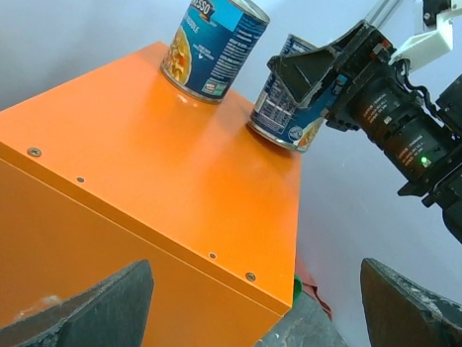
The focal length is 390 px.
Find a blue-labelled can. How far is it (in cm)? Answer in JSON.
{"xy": [222, 27], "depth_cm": 40.1}
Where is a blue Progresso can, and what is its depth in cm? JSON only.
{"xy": [290, 126], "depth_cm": 44.1}
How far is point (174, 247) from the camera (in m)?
0.264
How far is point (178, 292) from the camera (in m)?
0.284
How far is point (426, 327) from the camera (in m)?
0.089
